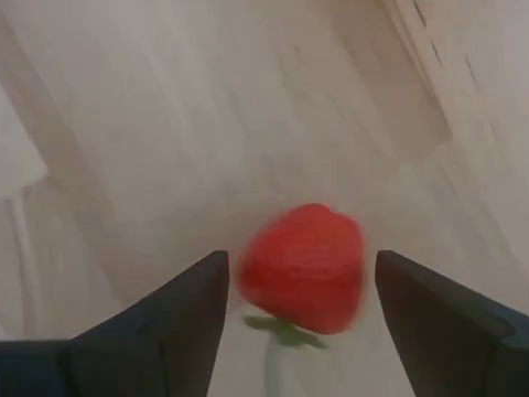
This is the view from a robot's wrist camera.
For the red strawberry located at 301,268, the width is 3.9 cm.
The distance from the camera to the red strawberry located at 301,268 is 10.7 cm.
